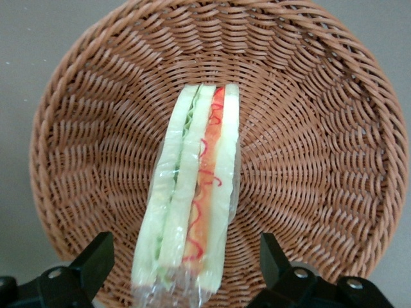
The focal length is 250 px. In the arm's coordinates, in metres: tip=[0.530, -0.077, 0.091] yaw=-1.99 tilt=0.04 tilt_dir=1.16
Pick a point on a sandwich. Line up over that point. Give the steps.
Sandwich: at (193, 198)
Spot straight below the gripper: (188, 236)
Offset right in the image ≈ 0.005 m
Offset up in the image ≈ 0.031 m
Image right, in the arm's axes = (cos(yaw), sin(yaw)) = (cos(-1.99), sin(-1.99)) = (-0.407, -0.913)
Image up, in the arm's axes = (-sin(yaw), cos(yaw)) = (0.913, -0.407)
Move = offset right * image right + offset up * image up = 0.005 * (-0.407, -0.913) + 0.031 * (0.913, -0.407) = (0.026, -0.017) m
Target = tip + move = (0.530, -0.077) + (0.026, -0.017) = (0.556, -0.094) m
Length of the move = sqrt(0.026^2 + (-0.017)^2) = 0.031 m
Lined up before the move (within 0.02 m)? 0.031 >= 0.02, so no
